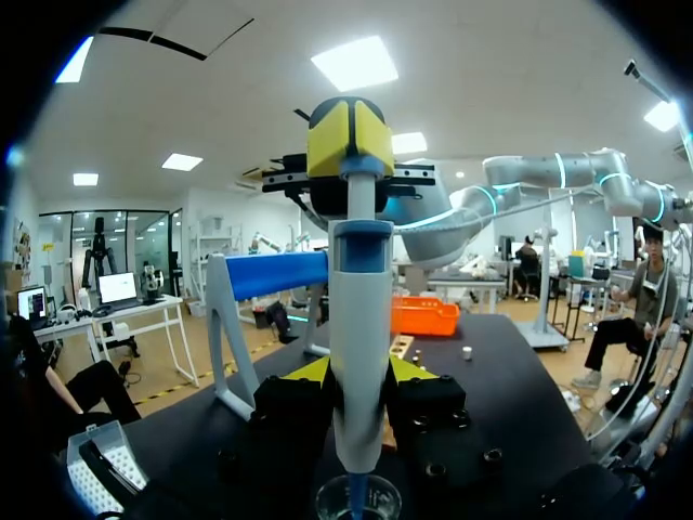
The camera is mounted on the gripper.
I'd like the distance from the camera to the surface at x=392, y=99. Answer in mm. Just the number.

1940

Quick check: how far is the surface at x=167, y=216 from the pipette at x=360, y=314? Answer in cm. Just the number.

637.1

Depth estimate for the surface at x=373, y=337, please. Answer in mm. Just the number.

85

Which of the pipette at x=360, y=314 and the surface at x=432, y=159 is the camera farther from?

surface at x=432, y=159

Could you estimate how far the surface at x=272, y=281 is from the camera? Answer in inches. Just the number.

14.4

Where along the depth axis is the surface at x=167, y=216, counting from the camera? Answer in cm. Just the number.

413.2

